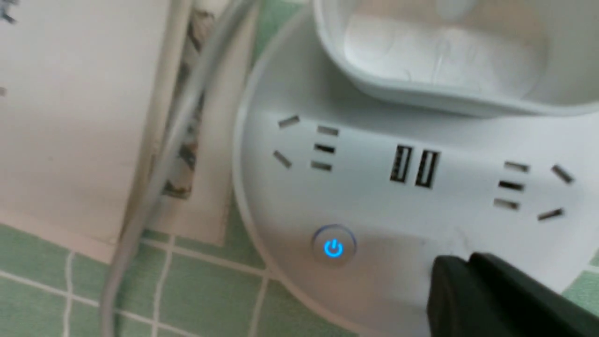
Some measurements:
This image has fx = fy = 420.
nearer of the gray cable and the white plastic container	white plastic container
